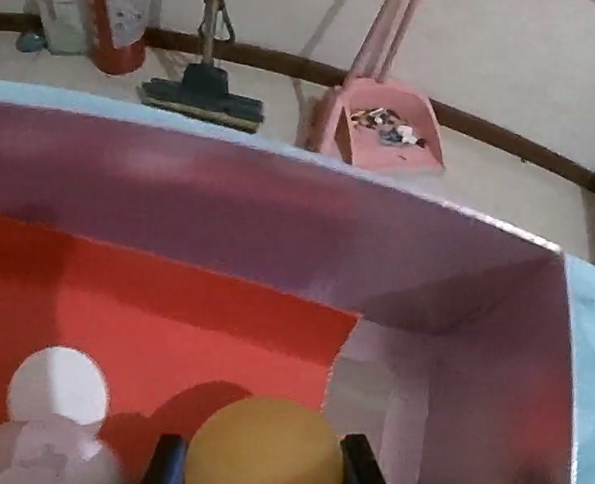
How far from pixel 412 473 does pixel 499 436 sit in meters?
0.042

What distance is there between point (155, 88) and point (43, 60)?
0.367 m

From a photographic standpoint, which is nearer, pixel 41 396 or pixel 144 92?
pixel 41 396

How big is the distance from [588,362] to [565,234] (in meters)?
1.173

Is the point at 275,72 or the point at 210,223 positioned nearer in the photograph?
the point at 210,223

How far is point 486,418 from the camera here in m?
0.119

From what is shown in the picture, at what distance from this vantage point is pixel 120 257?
0.127 metres

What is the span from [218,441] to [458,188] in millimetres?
1156

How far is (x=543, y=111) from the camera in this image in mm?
1135

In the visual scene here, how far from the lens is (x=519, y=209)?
1189 millimetres

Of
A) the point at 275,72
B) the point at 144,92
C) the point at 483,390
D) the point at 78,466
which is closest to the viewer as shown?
the point at 78,466

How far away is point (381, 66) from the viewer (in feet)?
3.641

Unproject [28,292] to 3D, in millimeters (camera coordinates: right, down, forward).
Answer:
(-83, 13, 139)

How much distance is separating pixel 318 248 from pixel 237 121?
3.217 ft

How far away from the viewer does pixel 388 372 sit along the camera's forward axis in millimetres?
157

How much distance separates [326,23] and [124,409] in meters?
1.100

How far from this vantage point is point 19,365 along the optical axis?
0.430ft

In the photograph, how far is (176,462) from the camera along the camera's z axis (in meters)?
0.098

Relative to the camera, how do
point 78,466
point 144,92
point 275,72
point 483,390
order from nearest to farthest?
1. point 78,466
2. point 483,390
3. point 144,92
4. point 275,72

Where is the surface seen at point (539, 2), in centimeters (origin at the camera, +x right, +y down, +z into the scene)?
(51.2, -52.4, 89.1)

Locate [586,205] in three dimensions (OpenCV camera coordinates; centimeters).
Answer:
(82.6, -13.3, 126.7)

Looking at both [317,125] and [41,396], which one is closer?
[41,396]

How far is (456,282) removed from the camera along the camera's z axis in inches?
5.10
